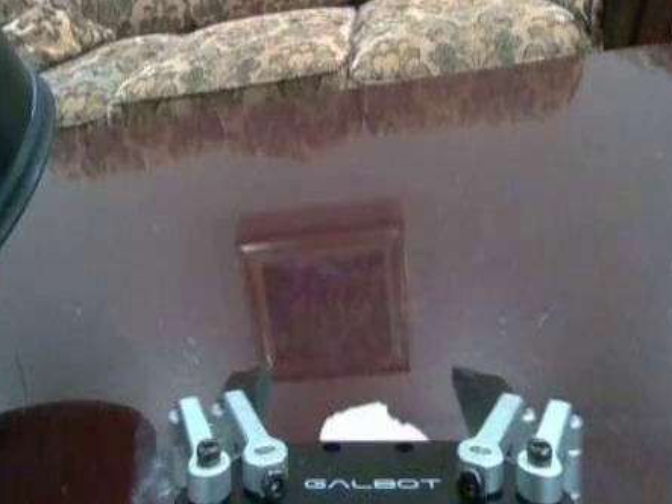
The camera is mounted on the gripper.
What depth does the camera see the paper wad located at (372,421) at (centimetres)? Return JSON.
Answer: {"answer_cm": 27.8}
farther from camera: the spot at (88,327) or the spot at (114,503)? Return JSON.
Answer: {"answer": "spot at (88,327)"}
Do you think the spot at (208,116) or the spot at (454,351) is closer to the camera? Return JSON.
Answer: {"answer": "spot at (454,351)"}
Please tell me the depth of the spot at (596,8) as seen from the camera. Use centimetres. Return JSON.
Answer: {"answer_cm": 97.9}
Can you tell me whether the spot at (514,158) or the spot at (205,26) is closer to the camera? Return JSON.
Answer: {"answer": "spot at (514,158)"}
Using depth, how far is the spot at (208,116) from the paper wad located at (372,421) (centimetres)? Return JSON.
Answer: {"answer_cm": 54.6}
